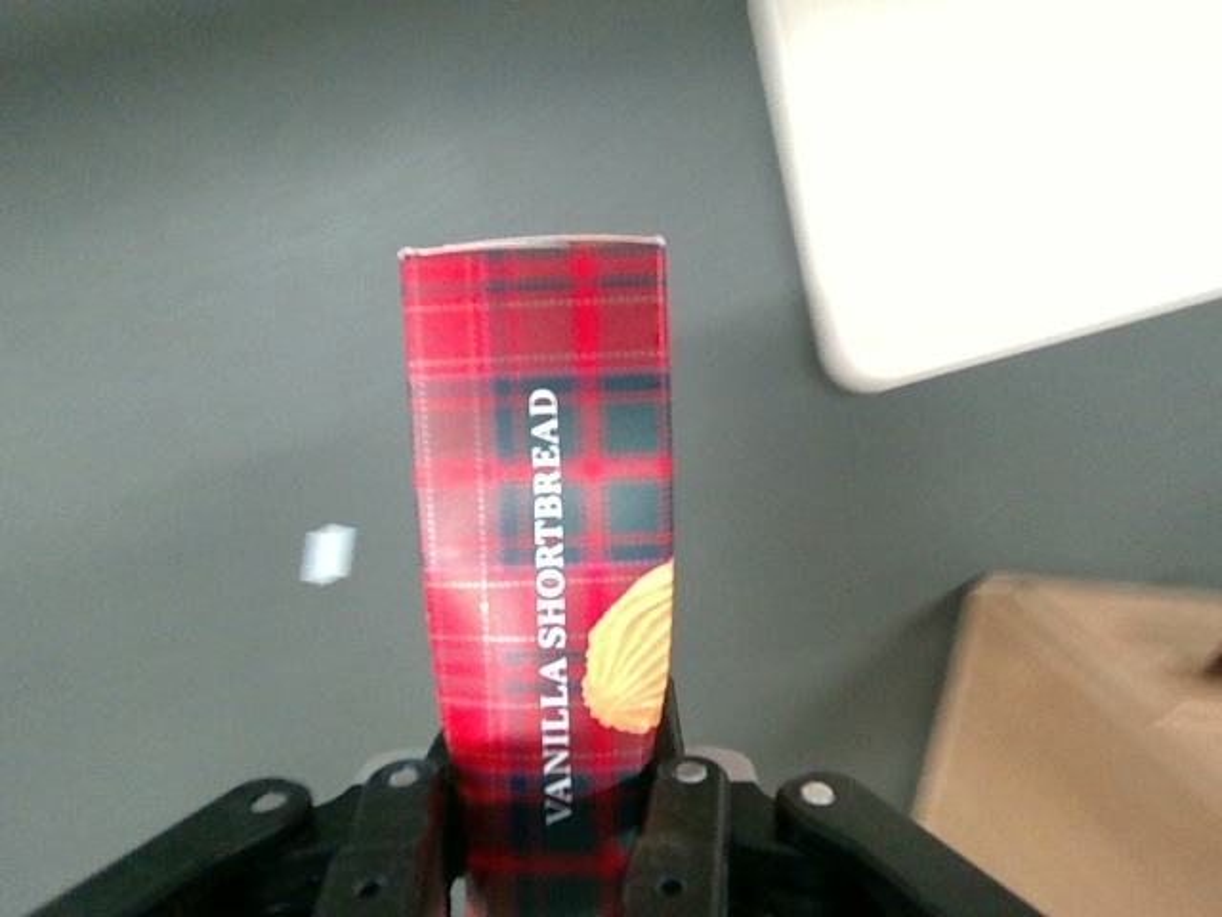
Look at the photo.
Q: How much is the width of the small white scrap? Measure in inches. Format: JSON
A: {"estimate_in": 1.3}
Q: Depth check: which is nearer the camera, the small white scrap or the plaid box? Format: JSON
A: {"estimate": "plaid box"}
